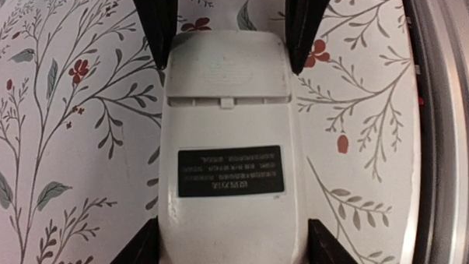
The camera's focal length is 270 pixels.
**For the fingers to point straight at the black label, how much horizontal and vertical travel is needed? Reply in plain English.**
0.006 m left and 0.026 m up in the gripper's own frame.

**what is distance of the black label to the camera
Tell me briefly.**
0.089 m, roughly.

